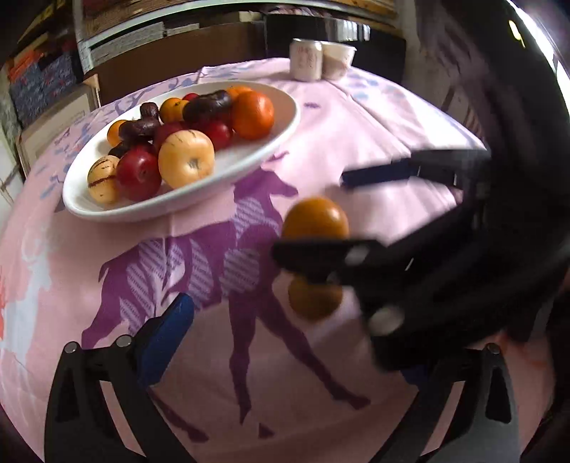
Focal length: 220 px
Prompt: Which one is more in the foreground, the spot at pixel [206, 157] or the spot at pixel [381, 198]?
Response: spot at pixel [206, 157]

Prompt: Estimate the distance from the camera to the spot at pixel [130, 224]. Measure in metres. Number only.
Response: 0.146

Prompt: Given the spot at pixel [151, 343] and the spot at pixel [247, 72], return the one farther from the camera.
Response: spot at pixel [247, 72]

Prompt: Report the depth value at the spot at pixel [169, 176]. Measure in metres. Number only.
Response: 0.132

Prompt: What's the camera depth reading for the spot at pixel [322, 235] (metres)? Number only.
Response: 0.115

